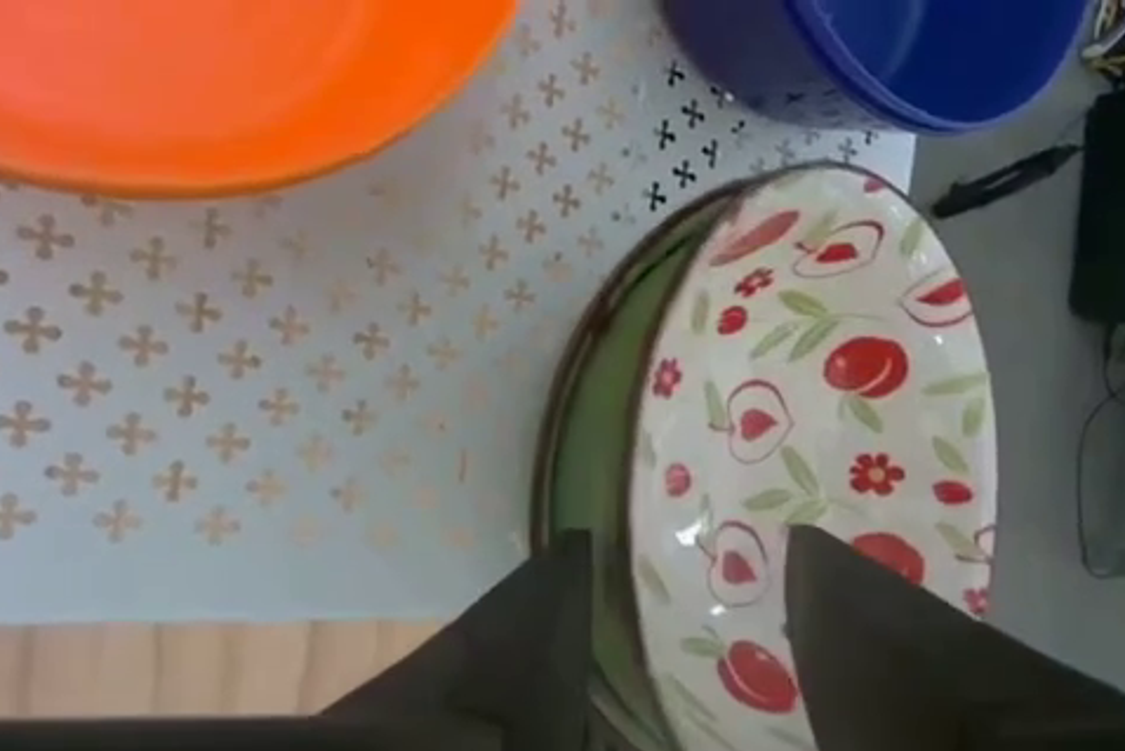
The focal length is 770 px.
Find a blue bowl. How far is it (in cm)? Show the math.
Location: (923, 67)
Edges: (700, 67), (1057, 67)
Size in pixels = 1057 - 700 = 357 px
True size ≈ 9.3 cm
Depth = focal length · true size / size in pixels = 770 · 9.3 / 357 = 20.1 cm
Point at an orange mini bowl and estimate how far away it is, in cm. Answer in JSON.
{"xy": [135, 97], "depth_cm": 13.1}
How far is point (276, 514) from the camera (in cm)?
15.4
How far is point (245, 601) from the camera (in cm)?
15.2
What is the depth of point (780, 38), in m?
0.165
